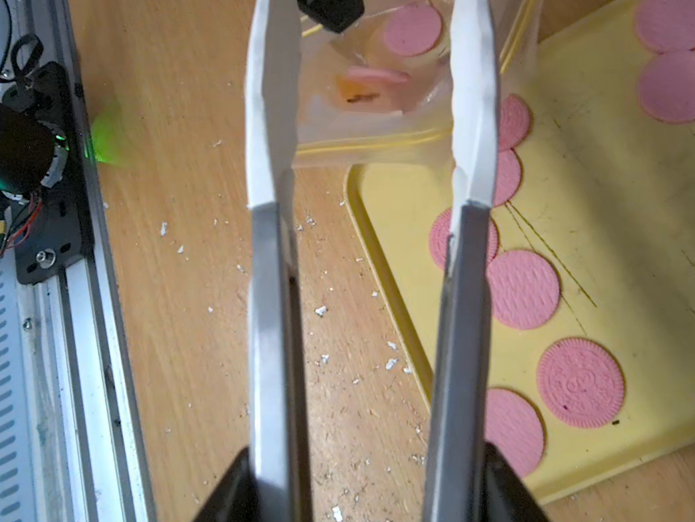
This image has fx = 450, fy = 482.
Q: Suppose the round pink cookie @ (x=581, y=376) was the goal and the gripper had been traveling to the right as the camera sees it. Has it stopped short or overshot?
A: Stopped short.
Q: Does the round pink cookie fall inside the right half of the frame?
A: Yes.
